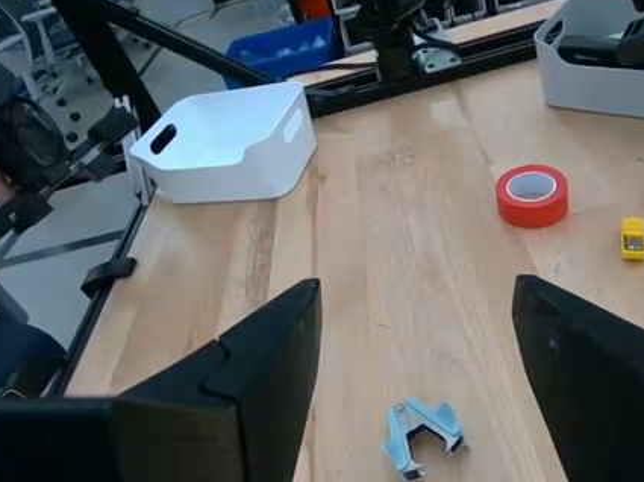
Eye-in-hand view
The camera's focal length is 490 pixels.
Q1. In the camera image, which side of the red tape roll, left or right, is the one nearer the gripper?
A1. left

Q2. If air were blown at the red tape roll from the outside inward toward the photo's middle, which way would the red tape roll be pushed, left or right?
A2. left

